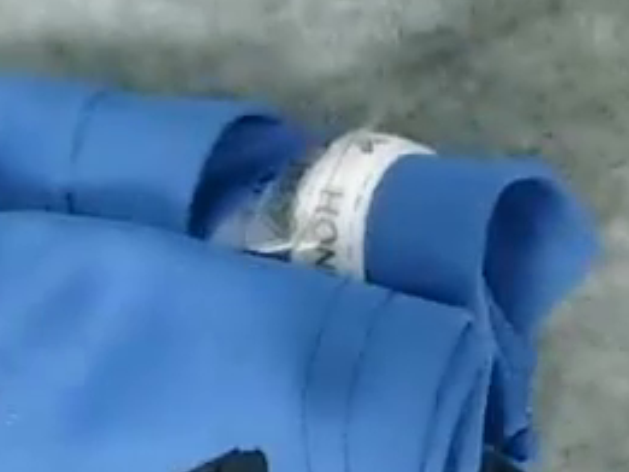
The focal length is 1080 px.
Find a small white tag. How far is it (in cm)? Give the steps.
Position in the image: (333, 198)
Endpoints: (313, 265), (382, 132)
Span in pixels = √((382 - 313)² + (265 - 132)²) = 150 px
Real span ≈ 2.1 cm
Distance = focal length · real span / span in pixels = 1080 · 2.1 / 150 = 15.1 cm
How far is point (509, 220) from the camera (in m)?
0.15
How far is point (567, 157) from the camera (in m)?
0.17
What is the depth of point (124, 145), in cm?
14.5
